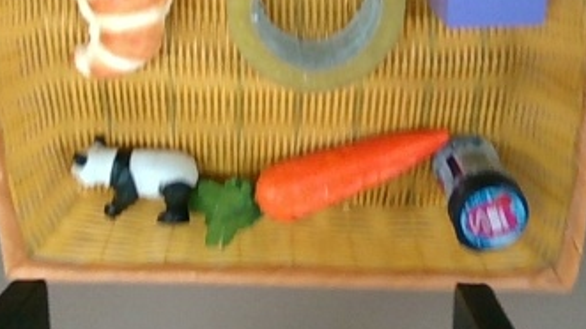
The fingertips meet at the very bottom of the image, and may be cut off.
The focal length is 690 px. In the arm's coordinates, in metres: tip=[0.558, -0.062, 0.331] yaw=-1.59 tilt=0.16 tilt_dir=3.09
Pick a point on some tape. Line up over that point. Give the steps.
Tape: pixel (301, 64)
Where the gripper would land: (279, 56)
Error right in the image ≈ 0.014 m
Error up in the image ≈ -0.007 m
Image right, in the arm's axes = (cos(yaw), sin(yaw)) = (cos(-1.59), sin(-1.59)) = (-0.019, -1.000)
Image up, in the arm's axes = (-sin(yaw), cos(yaw)) = (1.000, -0.019)
Move = error right · image right + error up · image up = 0.014 · (-0.019, -1.000) + (-0.007) · (1.000, -0.019) = (-0.007, -0.014) m
Target = tip + move = (0.558, -0.062) + (-0.007, -0.014) = (0.551, -0.076) m
Length of the move = √((-0.007)² + (-0.014)²) = 0.016 m
Lined up already (within 0.02 m)? 0.016 < 0.02, so yes
